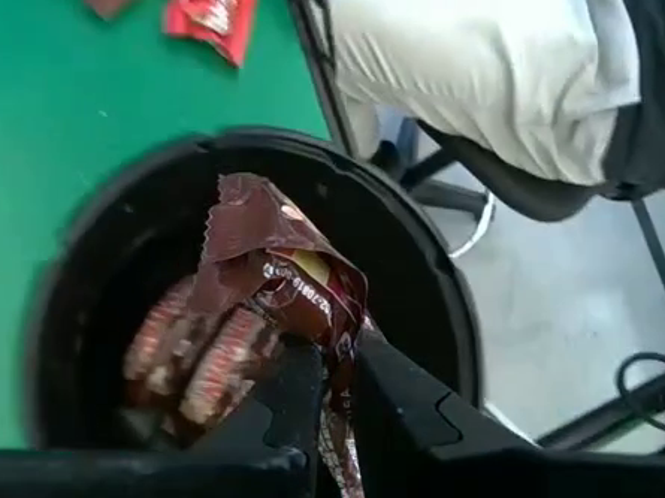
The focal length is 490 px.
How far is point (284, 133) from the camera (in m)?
0.188
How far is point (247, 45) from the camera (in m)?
0.353
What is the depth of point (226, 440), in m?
0.061
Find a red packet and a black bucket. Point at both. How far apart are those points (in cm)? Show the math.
Red packet: pixel (211, 20), depth ~ 32.1 cm
Black bucket: pixel (132, 246), depth ~ 18.5 cm
Offset in the image plane ~ 15.8 cm
Depth offset = 32.1 - 18.5 = 13.6 cm
Total distance = sqrt(offset in the image plane**2 + depth offset**2) = sqrt(15.8**2 + 13.6**2) = 20.8 cm
